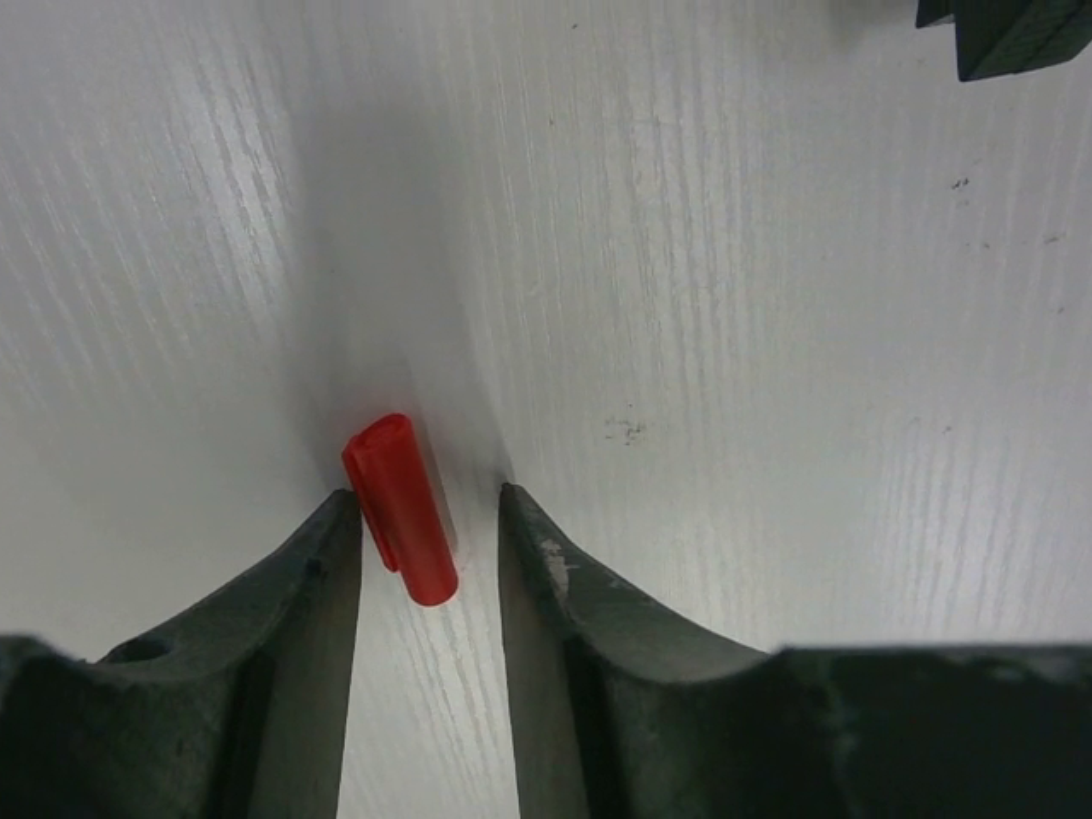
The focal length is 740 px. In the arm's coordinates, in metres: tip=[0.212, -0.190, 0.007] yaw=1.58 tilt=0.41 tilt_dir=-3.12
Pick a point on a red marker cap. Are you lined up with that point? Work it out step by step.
Red marker cap: at (381, 451)
Where the gripper would land: (426, 504)
Error right in the picture ≈ -0.008 m
Error up in the picture ≈ 0.017 m
Picture right, in the arm's axes = (cos(yaw), sin(yaw)) = (cos(1.58), sin(1.58)) = (-0.009, 1.000)
Picture up, in the arm's axes = (-sin(yaw), cos(yaw)) = (-1.000, -0.009)
Move = error right × picture right + error up × picture up = -0.008 × (-0.009, 1.000) + 0.017 × (-1.000, -0.009) = (-0.017, -0.008) m
New position = tip + move = (0.212, -0.190) + (-0.017, -0.008) = (0.195, -0.198) m
Length of the move = √((-0.017)² + (-0.008)²) = 0.019 m
Lined up (within 0.02 m)? 0.019 < 0.02, so yes
